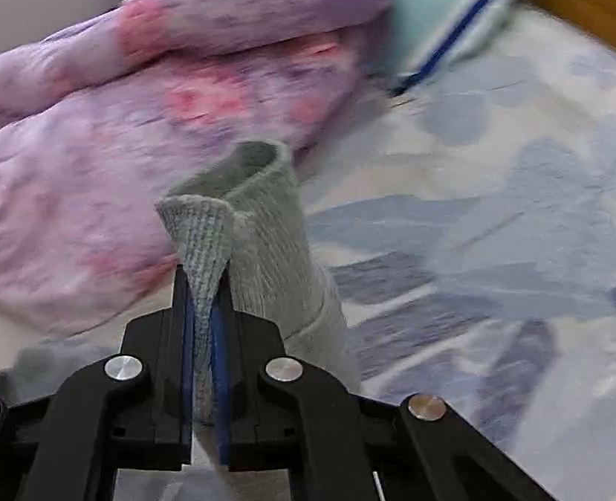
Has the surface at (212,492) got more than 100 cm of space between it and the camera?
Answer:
no
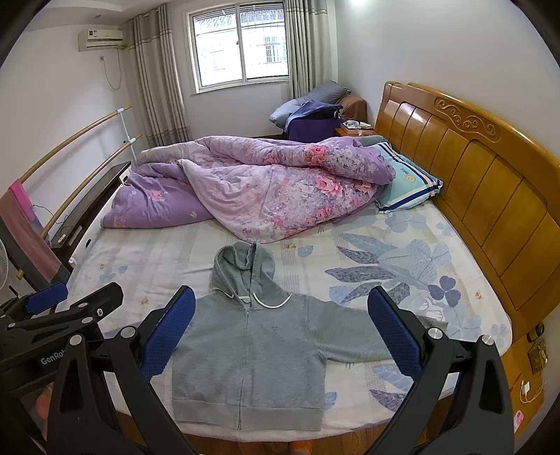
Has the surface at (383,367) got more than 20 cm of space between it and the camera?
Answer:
yes
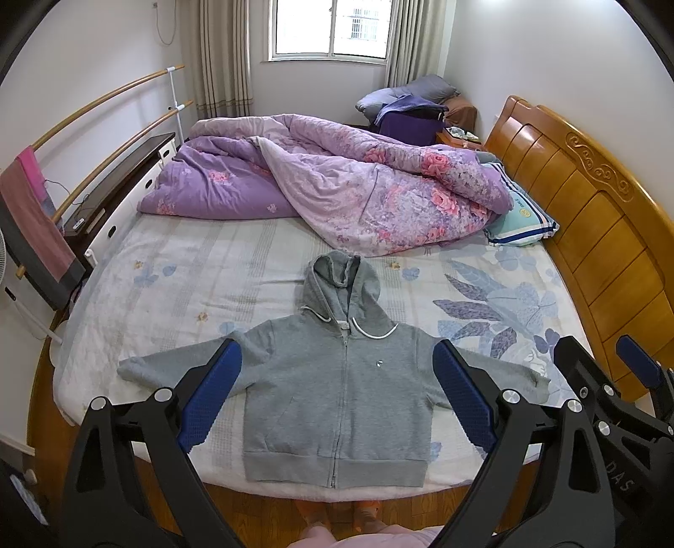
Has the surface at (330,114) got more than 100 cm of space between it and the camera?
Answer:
yes
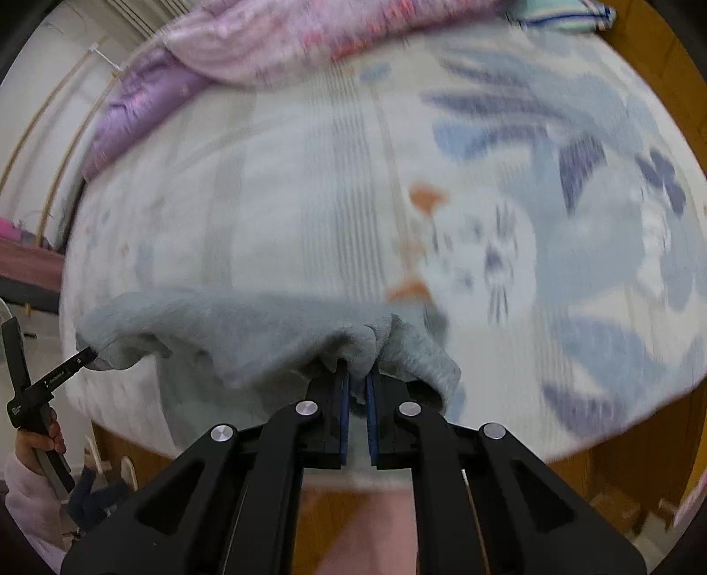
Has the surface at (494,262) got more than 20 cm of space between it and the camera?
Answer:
yes
